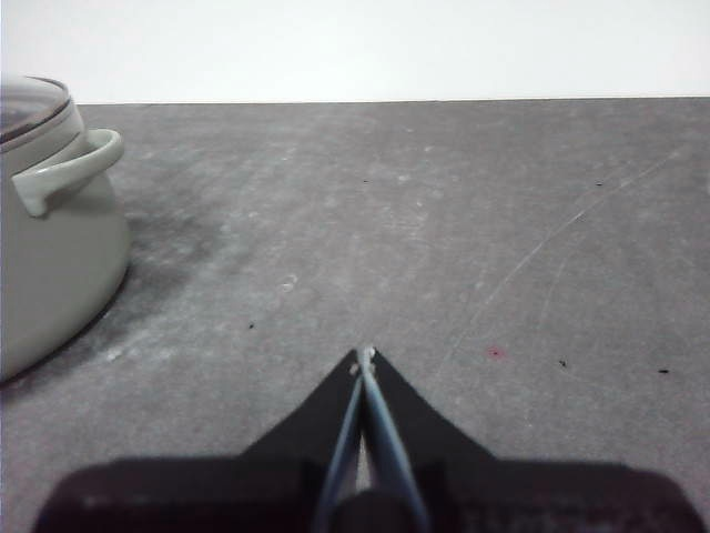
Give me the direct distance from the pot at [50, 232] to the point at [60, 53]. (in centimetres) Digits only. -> 70.1
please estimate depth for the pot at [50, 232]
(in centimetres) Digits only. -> 28.4
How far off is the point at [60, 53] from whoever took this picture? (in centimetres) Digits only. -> 81.7
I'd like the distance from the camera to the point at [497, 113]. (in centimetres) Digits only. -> 66.4
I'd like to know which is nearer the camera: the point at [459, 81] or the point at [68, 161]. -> point at [68, 161]
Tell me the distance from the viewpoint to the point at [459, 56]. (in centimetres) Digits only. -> 69.8
